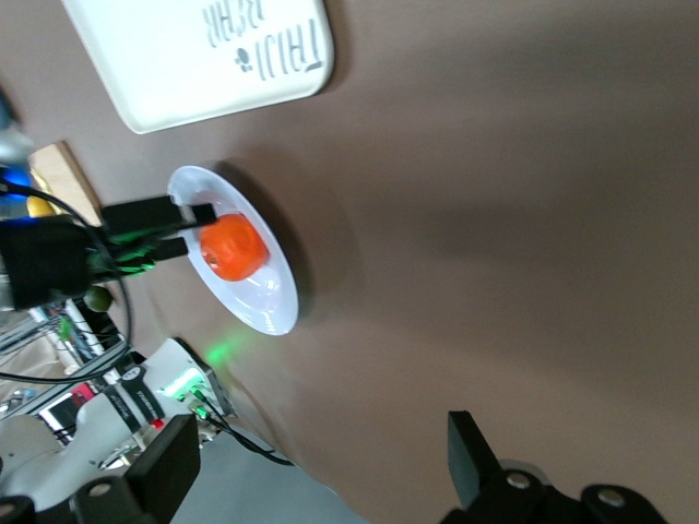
**Question:** Tell me the depth offset from the point at (643, 118) to the point at (602, 359). A rough figure will do. Reply in plain English.
**Answer:** The point at (602, 359) is farther from the camera than the point at (643, 118) by 0.08 m.

**Question:** Next: the point at (69, 80) or the point at (370, 142), which is closer to the camera? Reply in plain English.
**Answer:** When the point at (69, 80) and the point at (370, 142) are compared by distance to the camera, the closer is the point at (370, 142).

**Question:** Find the distance between the point at (668, 423) and the camera. A rough figure will do. Reply in plain English.
**Answer:** The point at (668, 423) is at a depth of 0.27 m.

**Question:** In terms of distance to the camera, which is greater: the point at (68, 254) or the point at (147, 306)? Reply in plain English.
**Answer:** In terms of distance to the camera, between the point at (68, 254) and the point at (147, 306) the larger belongs to the point at (147, 306).

**Question:** Estimate the true distance between the point at (668, 423) and the point at (643, 118). A rough figure will do. Reply in plain English.
**Answer:** The straight-line distance between the point at (668, 423) and the point at (643, 118) is 0.20 m.

